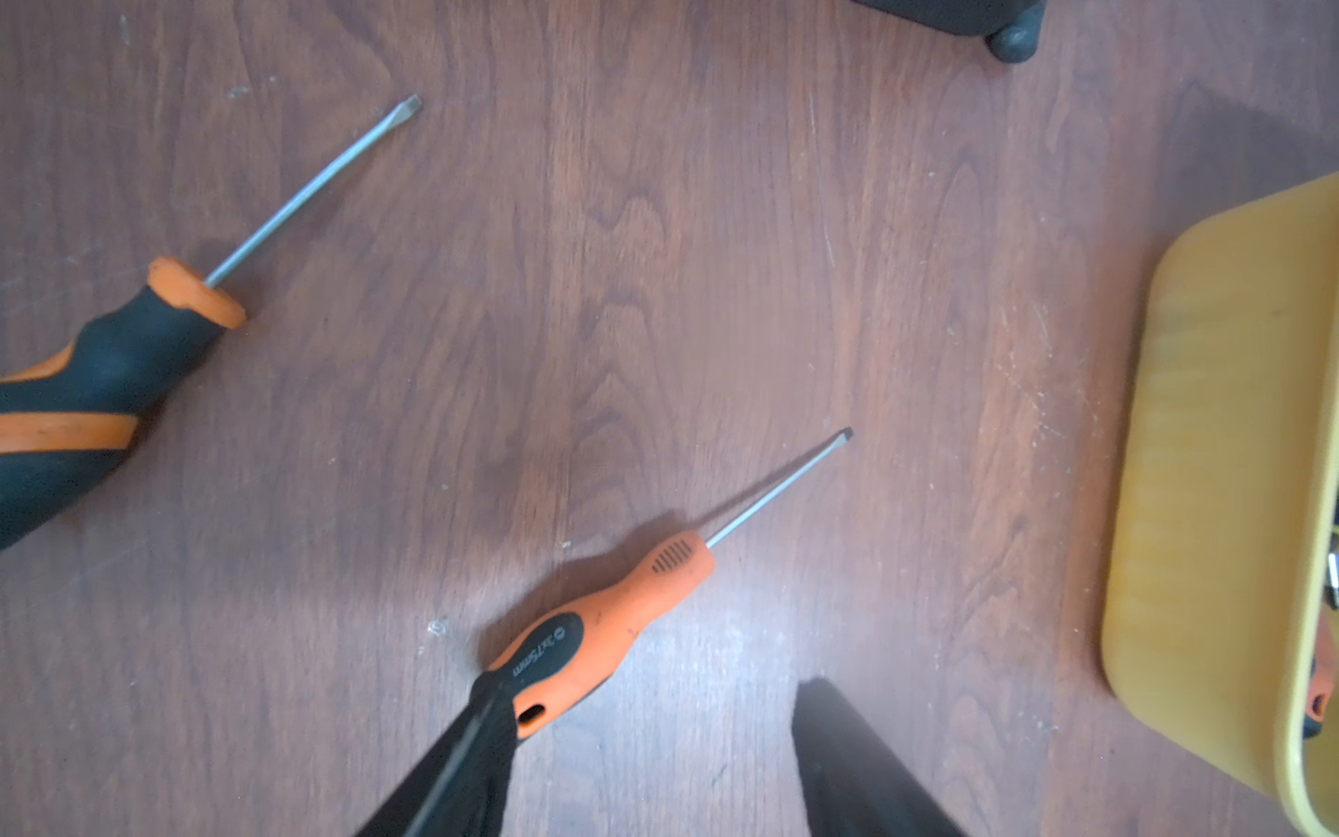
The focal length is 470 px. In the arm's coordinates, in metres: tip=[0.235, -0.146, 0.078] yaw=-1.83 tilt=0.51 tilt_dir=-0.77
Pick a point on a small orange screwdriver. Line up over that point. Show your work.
Small orange screwdriver: at (601, 624)
Going straight down, the gripper lands at: (615, 603)
Error right in the image ≈ -0.004 m
Error up in the image ≈ -0.004 m
Image right, in the arm's axes = (cos(yaw), sin(yaw)) = (cos(-1.83), sin(-1.83)) = (-0.256, -0.967)
Image up, in the arm's axes = (-sin(yaw), cos(yaw)) = (0.967, -0.256)
Move = error right × image right + error up × image up = -0.004 × (-0.256, -0.967) + (-0.004) × (0.967, -0.256) = (-0.003, 0.005) m
Target = tip + move = (0.235, -0.146) + (-0.003, 0.005) = (0.232, -0.141) m
Length of the move = √((-0.003)² + 0.005²) = 0.006 m
Already lined up (within 0.02 m)? 0.006 < 0.02, so yes
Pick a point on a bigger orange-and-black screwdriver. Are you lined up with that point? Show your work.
Bigger orange-and-black screwdriver: at (109, 361)
Going straight down, the gripper lands at: (615, 603)
Error right in the image ≈ -0.119 m
Error up in the image ≈ 0.067 m
Image right, in the arm's axes = (cos(yaw), sin(yaw)) = (cos(-1.83), sin(-1.83)) = (-0.256, -0.967)
Image up, in the arm's axes = (-sin(yaw), cos(yaw)) = (0.967, -0.256)
Move = error right × image right + error up × image up = -0.119 × (-0.256, -0.967) + 0.067 × (0.967, -0.256) = (0.095, 0.098) m
Target = tip + move = (0.235, -0.146) + (0.095, 0.098) = (0.330, -0.048) m
Length of the move = √(0.095² + 0.098²) = 0.136 m
Lined up (within 0.02 m)? 0.136 ≥ 0.02, so no
